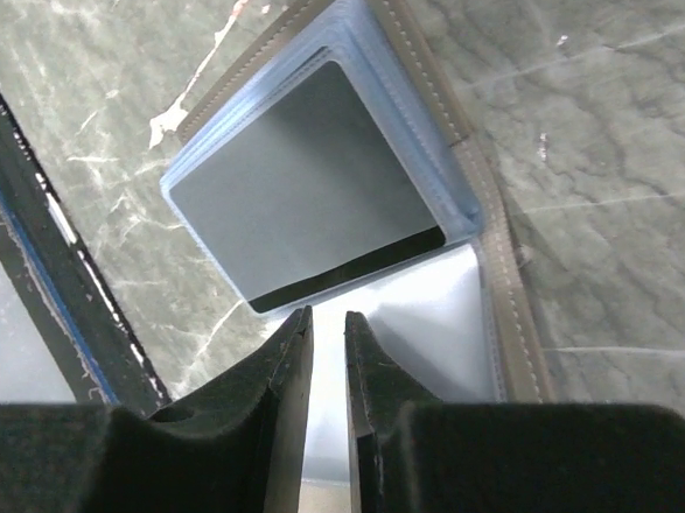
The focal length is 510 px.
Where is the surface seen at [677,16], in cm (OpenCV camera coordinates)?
(6.8, -4.9, 10.2)

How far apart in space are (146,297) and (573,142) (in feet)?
0.733

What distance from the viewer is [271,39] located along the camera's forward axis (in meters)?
0.157

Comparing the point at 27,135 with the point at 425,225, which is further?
the point at 27,135

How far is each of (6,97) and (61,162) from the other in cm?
6.2

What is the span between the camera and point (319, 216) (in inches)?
5.75

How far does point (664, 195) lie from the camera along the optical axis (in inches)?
4.44

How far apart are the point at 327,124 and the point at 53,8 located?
192mm

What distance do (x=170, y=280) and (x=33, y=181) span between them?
0.133 metres

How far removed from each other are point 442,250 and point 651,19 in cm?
6.8

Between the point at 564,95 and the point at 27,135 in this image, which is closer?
the point at 564,95

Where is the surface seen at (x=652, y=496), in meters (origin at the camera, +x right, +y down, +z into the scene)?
(0.018, 0.014, 0.029)

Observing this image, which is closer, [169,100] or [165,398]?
[169,100]

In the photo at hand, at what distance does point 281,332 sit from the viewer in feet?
0.401

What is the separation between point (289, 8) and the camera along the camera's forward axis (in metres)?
0.157

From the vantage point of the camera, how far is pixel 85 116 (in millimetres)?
250

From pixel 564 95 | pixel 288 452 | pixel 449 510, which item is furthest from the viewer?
pixel 564 95

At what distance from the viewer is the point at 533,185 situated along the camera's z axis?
130mm

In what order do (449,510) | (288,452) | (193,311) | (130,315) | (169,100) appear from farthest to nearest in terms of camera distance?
(130,315)
(193,311)
(169,100)
(288,452)
(449,510)

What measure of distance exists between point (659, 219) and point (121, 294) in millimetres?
262

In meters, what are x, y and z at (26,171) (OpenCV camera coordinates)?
(-0.195, -0.052, 0.311)

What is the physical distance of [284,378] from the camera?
92 mm

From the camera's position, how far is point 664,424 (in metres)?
0.033
